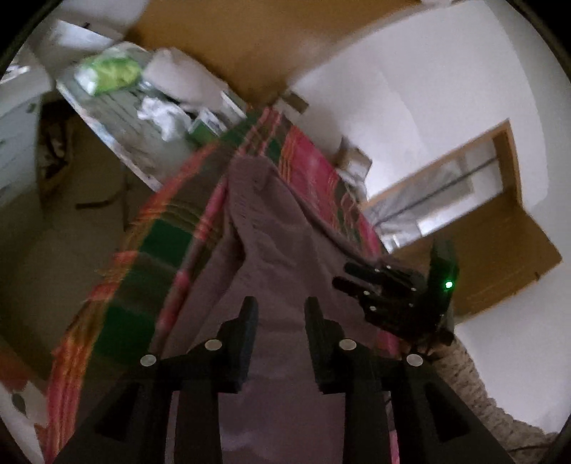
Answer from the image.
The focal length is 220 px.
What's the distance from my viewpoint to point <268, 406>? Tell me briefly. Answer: Estimated at 14 cm.
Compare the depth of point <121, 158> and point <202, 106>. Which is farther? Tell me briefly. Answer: Point <202, 106> is deeper.
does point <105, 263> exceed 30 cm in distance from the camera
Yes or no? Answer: yes
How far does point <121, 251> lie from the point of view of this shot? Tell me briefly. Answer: Close to 13 cm.
